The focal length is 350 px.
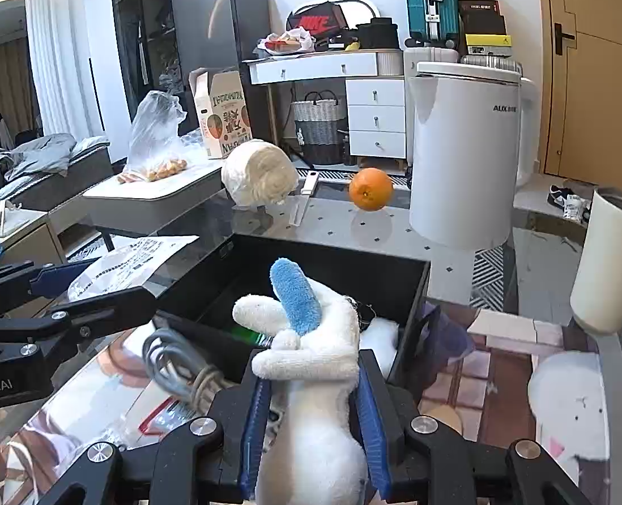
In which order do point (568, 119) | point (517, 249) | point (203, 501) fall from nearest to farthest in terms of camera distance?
point (203, 501) → point (517, 249) → point (568, 119)

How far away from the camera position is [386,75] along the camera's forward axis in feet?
5.77

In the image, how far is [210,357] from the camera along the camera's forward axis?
8.64 inches

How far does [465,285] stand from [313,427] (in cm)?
29.8

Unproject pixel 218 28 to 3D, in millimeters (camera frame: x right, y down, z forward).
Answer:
(-604, -1500, 1901)

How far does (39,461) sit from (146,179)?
1135 millimetres

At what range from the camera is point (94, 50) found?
2378 mm

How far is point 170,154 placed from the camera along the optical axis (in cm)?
122.1

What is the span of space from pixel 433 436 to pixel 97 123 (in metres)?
3.76

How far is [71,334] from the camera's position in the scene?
11.7 cm

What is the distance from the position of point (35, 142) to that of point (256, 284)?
246.4cm

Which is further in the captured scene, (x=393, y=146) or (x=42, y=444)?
(x=393, y=146)

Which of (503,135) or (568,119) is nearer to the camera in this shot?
(503,135)

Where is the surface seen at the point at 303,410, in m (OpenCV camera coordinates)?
(-0.002, 0.049, 0.100)

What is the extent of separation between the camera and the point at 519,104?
330 millimetres

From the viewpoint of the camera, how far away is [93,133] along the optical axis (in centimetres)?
290.4

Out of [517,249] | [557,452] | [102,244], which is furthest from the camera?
[102,244]

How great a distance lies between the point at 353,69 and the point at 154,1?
182.4 centimetres

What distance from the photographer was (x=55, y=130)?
103.00 inches

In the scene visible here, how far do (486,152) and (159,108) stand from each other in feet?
3.63

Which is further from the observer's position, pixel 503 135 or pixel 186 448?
pixel 503 135

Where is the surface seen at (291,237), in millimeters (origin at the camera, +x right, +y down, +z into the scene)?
(-26, -20, 466)

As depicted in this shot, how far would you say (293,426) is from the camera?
3.86 inches
